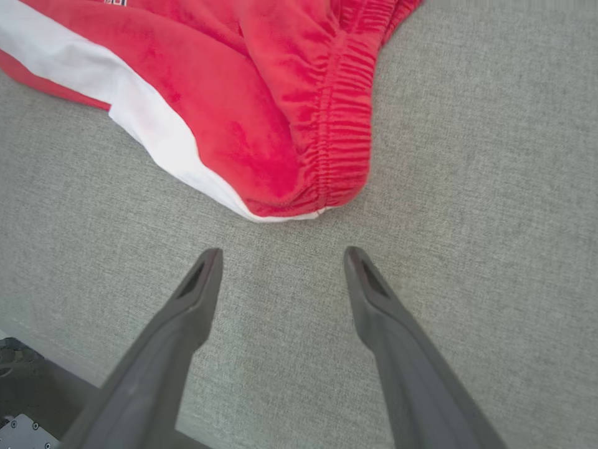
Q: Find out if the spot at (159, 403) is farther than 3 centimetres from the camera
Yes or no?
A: yes
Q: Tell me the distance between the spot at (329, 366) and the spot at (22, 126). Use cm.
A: ~22.9 centimetres
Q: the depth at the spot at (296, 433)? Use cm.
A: ~12.8 centimetres
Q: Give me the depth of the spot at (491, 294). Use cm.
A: ~12.5 centimetres
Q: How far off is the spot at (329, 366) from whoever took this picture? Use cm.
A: ~12.9 centimetres
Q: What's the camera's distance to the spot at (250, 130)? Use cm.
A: ~13.5 centimetres
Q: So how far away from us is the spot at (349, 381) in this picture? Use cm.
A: ~12.6 centimetres
